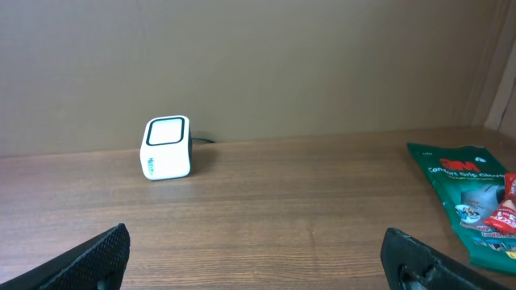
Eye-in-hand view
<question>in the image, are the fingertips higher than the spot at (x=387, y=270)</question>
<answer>Yes</answer>
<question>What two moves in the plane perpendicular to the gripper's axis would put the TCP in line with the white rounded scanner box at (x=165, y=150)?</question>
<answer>17.1 cm left / 14.2 cm down</answer>
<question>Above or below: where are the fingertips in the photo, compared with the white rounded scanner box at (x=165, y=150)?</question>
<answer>Below</answer>
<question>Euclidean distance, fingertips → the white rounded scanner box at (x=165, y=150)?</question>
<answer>Approximately 42.9 cm</answer>
